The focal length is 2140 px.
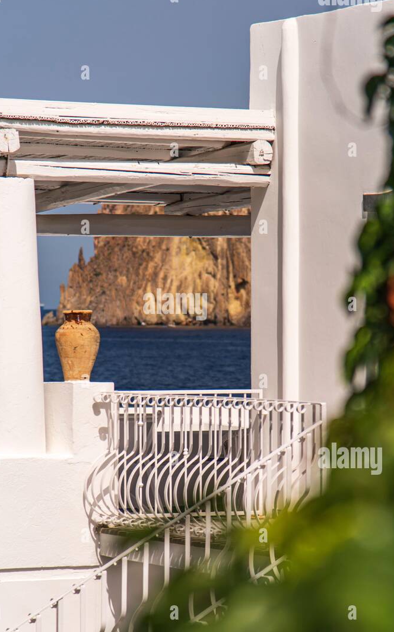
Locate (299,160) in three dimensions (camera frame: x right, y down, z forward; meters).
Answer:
(0.93, -1.41, 19.51)

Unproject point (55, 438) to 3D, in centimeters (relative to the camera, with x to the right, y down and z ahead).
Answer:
(-121, 105, 1825)

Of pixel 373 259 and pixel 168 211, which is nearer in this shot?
pixel 373 259

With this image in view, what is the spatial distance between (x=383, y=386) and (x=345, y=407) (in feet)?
2.26

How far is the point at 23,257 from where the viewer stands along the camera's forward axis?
17.8 metres

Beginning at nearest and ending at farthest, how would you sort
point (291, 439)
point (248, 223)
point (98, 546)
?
point (291, 439)
point (98, 546)
point (248, 223)

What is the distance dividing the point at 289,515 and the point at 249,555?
0.29m

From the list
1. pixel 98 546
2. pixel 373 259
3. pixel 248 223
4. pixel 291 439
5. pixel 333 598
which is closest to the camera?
pixel 333 598

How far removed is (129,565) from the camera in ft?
58.7

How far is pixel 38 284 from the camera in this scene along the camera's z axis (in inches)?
711

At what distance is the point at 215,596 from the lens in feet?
8.10

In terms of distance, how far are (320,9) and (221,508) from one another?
16.1 meters

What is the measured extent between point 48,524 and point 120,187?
480 centimetres

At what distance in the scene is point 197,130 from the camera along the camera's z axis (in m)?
18.9

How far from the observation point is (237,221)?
26907 millimetres

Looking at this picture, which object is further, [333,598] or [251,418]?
[251,418]

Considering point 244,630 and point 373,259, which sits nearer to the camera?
point 244,630

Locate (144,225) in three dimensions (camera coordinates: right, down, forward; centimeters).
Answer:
(-66, -113, 2696)

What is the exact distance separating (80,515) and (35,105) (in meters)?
3.41

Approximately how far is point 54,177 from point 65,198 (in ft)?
15.1

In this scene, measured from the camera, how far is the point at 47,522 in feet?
57.2

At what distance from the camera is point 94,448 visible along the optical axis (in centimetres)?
1812

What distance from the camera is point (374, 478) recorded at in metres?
2.18
